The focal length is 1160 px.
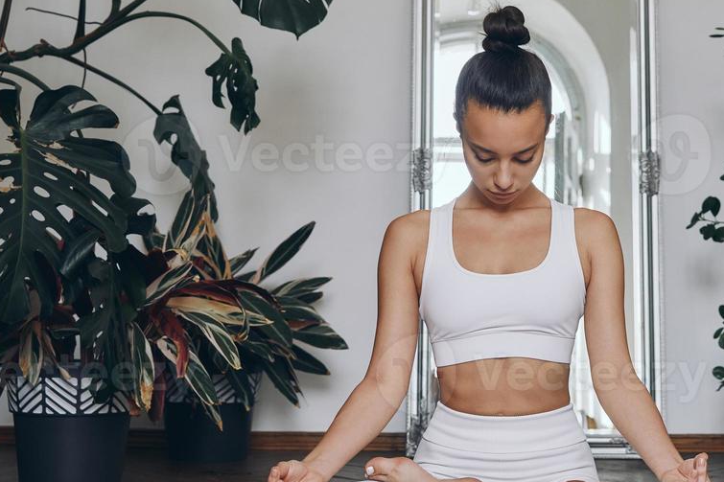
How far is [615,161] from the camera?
11.9ft

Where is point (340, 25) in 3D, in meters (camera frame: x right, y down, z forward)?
(-0.07, -0.70, 3.77)

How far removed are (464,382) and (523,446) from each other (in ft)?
0.46

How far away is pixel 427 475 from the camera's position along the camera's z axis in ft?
5.78

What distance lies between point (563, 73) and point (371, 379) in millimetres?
2072

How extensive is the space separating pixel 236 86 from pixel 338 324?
35.2 inches

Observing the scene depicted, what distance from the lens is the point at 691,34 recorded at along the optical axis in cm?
367

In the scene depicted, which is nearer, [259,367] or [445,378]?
[445,378]

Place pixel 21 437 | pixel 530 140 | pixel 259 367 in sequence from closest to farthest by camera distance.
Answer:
pixel 530 140
pixel 21 437
pixel 259 367

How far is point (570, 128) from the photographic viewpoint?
3629 mm

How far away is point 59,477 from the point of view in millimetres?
2717

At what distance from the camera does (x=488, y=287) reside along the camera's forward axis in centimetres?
192

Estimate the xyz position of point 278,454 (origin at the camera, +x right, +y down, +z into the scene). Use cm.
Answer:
(-25, 64, 358)

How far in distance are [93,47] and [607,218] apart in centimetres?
235

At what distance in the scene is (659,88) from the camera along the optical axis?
363cm

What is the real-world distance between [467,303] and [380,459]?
1.09 ft

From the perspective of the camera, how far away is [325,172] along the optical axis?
3.76 meters

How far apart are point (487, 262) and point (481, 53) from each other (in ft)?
1.17

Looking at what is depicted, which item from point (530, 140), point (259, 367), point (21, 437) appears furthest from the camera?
point (259, 367)

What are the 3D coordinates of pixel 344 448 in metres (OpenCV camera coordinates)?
(-0.02, 0.30, 1.72)

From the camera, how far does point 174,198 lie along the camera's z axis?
12.4 ft

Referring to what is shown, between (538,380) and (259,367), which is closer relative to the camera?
(538,380)

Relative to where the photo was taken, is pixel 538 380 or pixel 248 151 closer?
pixel 538 380
